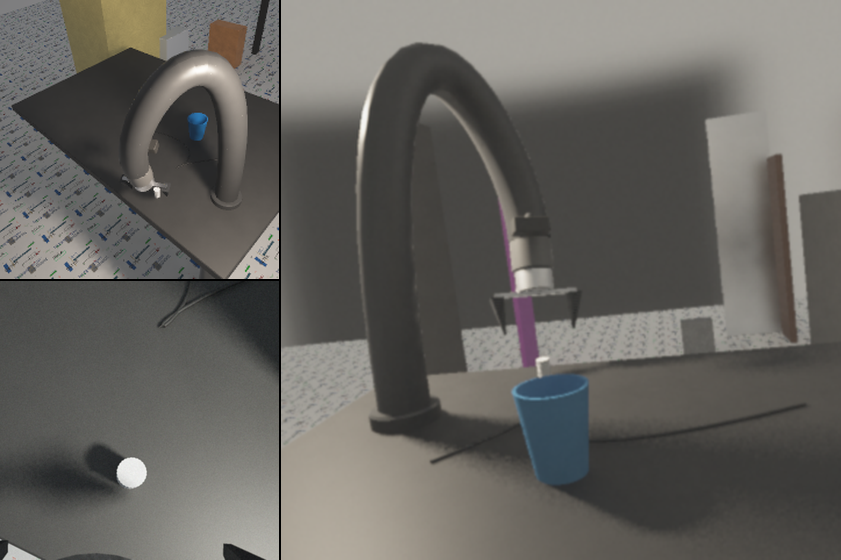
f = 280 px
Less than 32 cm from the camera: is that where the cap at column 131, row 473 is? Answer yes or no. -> yes
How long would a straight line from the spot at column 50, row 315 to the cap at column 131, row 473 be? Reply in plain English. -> roughly 15.1 cm
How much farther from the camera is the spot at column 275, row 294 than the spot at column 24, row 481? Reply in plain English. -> Roughly 6.4 cm farther from the camera.
